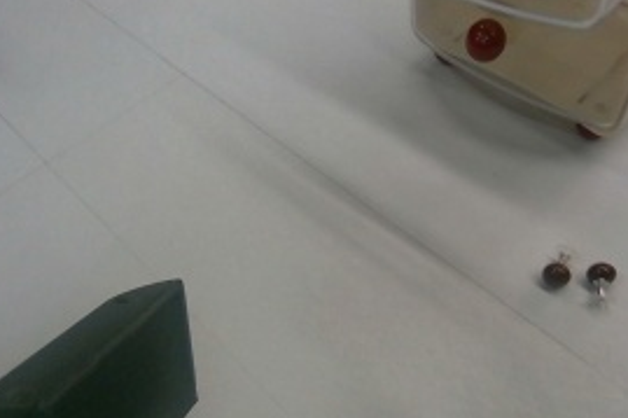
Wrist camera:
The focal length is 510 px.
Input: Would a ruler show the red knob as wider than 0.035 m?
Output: no
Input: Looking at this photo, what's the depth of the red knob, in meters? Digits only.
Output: 0.213
